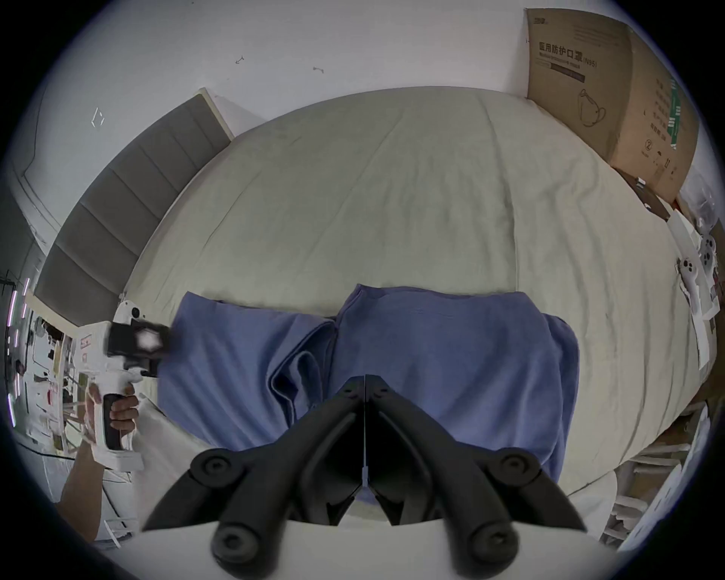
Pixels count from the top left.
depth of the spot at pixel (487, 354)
150 mm.

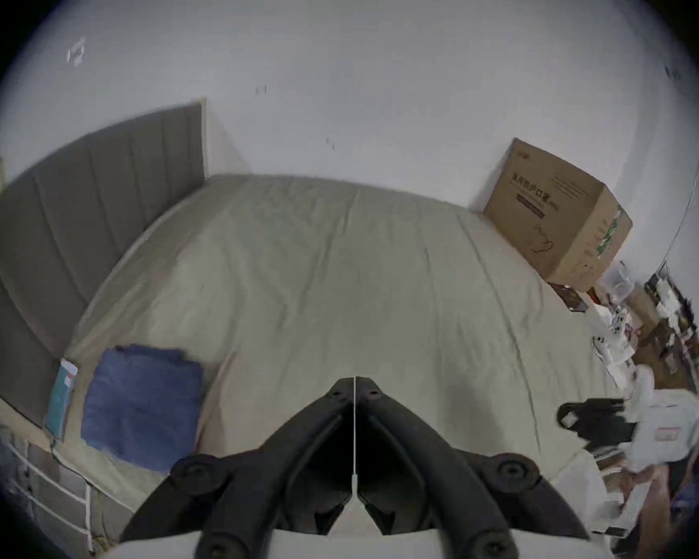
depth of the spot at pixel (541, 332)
489 mm.

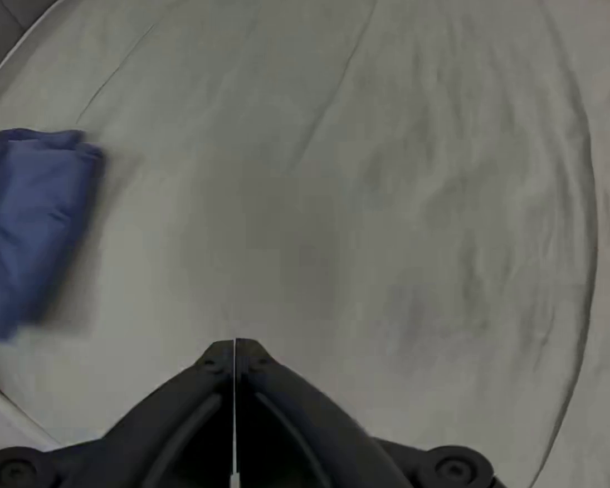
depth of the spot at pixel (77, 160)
216 mm.

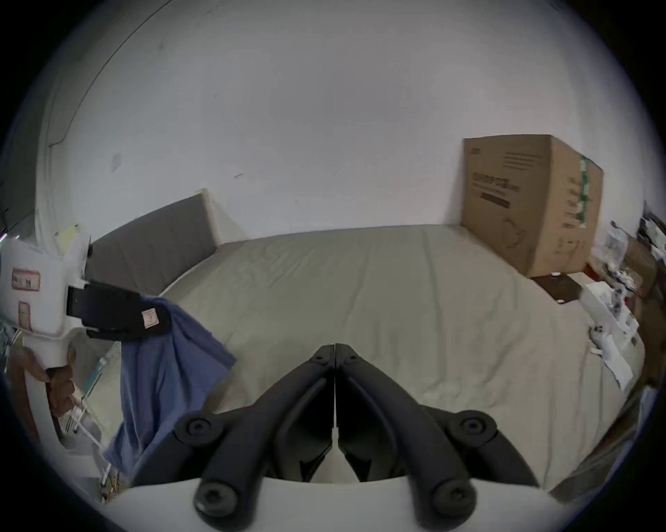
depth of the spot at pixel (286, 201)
1019 mm.

